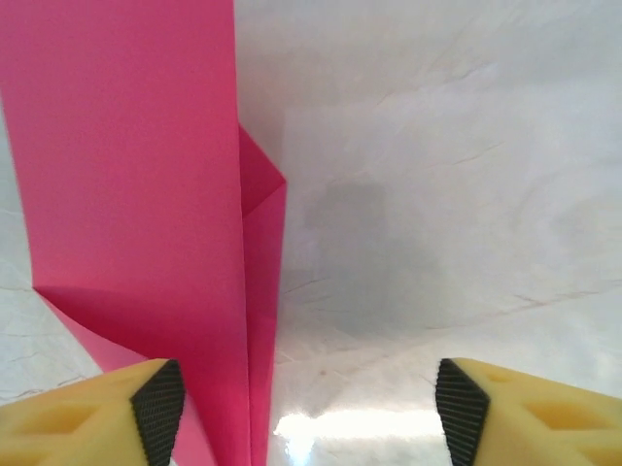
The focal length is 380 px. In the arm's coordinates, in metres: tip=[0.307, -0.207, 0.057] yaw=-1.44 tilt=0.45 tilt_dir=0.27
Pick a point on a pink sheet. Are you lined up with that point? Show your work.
Pink sheet: at (134, 157)
Where the gripper would land: (315, 333)
Error right in the picture ≈ -0.063 m
Error up in the picture ≈ 0.063 m
Picture right, in the arm's axes = (cos(yaw), sin(yaw)) = (cos(-1.44), sin(-1.44)) = (0.130, -0.991)
Picture up, in the arm's axes = (-sin(yaw), cos(yaw)) = (0.991, 0.130)
Move = error right · picture right + error up · picture up = -0.063 · (0.130, -0.991) + 0.063 · (0.991, 0.130) = (0.054, 0.071) m
Target = tip + move = (0.307, -0.207) + (0.054, 0.071) = (0.361, -0.136) m
Length of the move = √(0.054² + 0.071²) = 0.089 m
Lined up (within 0.02 m)? 0.089 ≥ 0.02, so no
